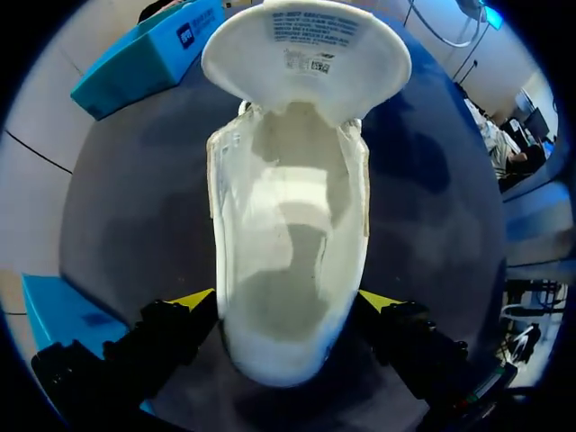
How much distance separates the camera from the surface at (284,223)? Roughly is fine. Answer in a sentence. The picture puts the surface at (284,223) at a depth of 7 in.
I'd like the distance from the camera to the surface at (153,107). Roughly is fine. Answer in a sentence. The z-distance from the camera to the surface at (153,107) is 9 in.
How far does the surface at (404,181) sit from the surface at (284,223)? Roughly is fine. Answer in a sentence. Between the surface at (284,223) and the surface at (404,181), the distance is 6 in.
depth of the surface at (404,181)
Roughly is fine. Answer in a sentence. From the viewpoint of this photo, the surface at (404,181) is 8 in away.
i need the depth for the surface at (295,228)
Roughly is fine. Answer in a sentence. Relative to the camera, the surface at (295,228) sits at a depth of 7 in.
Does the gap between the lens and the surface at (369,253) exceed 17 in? no
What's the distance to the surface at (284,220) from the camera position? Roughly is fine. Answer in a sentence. As far as I can tell, the surface at (284,220) is 7 in from the camera.
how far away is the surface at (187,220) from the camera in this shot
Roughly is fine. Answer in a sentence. The distance between the lens and the surface at (187,220) is 8 in.
